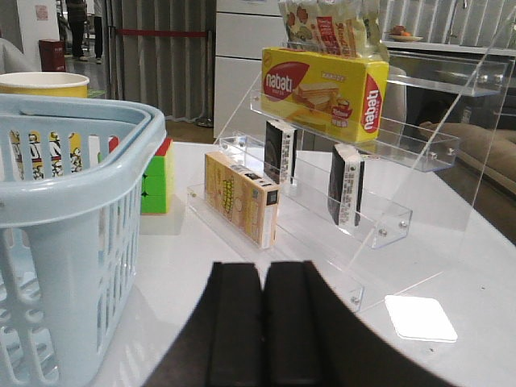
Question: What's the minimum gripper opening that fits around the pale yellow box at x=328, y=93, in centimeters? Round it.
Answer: Best guess: 9 centimeters.

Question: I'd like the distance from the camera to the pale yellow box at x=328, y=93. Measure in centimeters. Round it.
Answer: About 48 centimeters from the camera.

